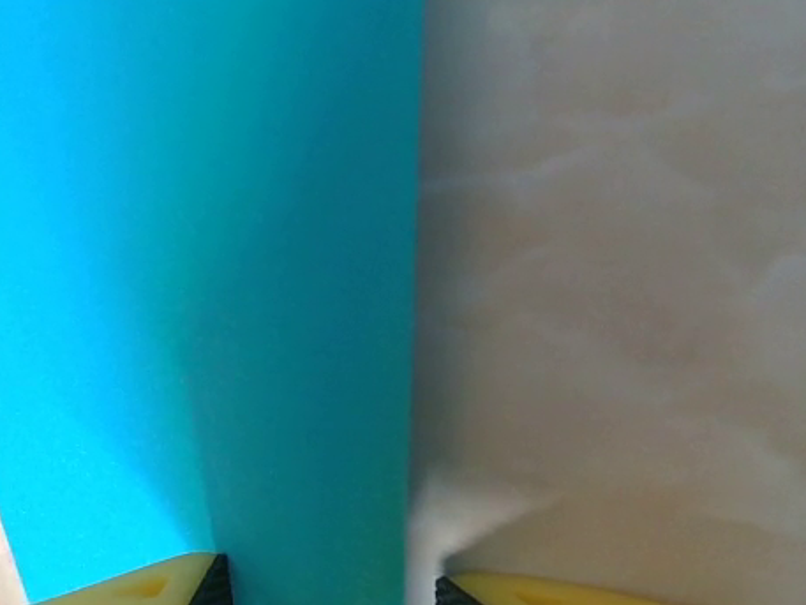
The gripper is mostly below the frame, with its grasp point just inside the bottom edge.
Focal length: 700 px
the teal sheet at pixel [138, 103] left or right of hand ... left
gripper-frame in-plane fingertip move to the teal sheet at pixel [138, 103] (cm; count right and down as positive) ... -2.3, -6.1
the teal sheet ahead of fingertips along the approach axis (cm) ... 0.9
